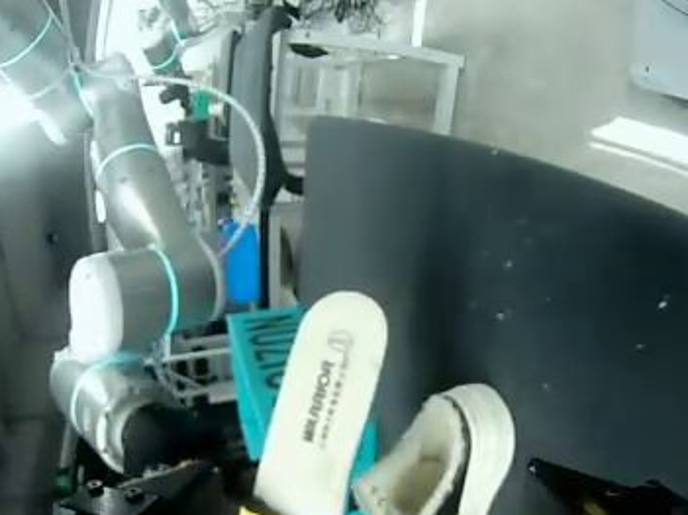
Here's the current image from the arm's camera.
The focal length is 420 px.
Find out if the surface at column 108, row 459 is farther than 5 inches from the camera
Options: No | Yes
Yes

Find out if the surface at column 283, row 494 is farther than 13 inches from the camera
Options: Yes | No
No

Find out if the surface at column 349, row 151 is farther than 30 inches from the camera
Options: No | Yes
No

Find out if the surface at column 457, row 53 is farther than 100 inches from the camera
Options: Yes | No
No

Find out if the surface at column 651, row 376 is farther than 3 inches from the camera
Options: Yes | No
Yes

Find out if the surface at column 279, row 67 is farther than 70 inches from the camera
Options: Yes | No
No

